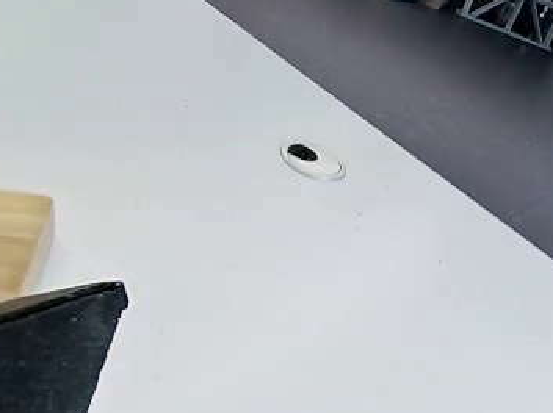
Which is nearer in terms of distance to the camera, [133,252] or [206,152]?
[133,252]

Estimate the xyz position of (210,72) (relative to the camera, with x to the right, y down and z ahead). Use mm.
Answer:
(-62, -128, 500)

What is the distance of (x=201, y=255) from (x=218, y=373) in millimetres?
83

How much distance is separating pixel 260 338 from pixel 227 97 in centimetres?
28.3

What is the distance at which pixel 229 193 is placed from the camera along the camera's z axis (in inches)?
13.62

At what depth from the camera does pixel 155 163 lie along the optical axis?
1.152 ft

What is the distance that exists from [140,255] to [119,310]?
17.8 centimetres

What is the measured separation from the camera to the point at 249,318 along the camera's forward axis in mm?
255

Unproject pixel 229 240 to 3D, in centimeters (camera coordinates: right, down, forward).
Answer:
(-2.9, 2.1, 30.4)

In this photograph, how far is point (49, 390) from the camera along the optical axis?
7.6 cm

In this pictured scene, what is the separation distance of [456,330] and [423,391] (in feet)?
0.204

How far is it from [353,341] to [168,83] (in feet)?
0.983

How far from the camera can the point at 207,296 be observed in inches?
10.24

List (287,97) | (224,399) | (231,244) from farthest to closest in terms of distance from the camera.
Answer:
1. (287,97)
2. (231,244)
3. (224,399)

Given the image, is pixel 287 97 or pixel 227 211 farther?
pixel 287 97

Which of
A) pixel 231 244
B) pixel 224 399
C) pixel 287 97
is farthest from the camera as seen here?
pixel 287 97

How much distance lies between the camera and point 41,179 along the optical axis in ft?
1.001

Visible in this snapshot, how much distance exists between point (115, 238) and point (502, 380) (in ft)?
0.786

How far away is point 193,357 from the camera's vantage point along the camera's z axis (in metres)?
0.227

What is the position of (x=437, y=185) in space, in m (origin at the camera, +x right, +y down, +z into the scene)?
(0.156, -0.021, 0.450)

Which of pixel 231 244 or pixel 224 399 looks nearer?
pixel 224 399

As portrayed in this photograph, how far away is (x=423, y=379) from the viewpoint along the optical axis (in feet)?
0.812

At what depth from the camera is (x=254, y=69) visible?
54.2 cm
